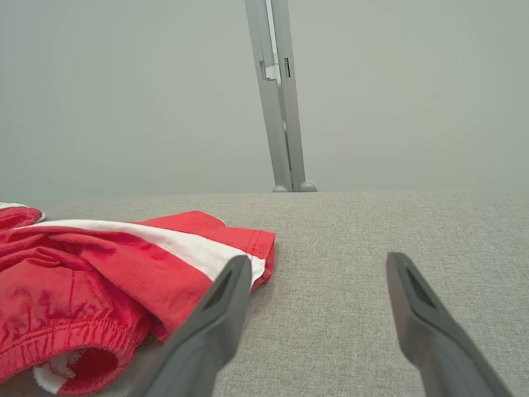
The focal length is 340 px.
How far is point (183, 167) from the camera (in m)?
0.806
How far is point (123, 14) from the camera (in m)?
0.645
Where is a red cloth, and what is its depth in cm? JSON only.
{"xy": [50, 294], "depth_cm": 19.5}
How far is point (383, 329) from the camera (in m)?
0.233
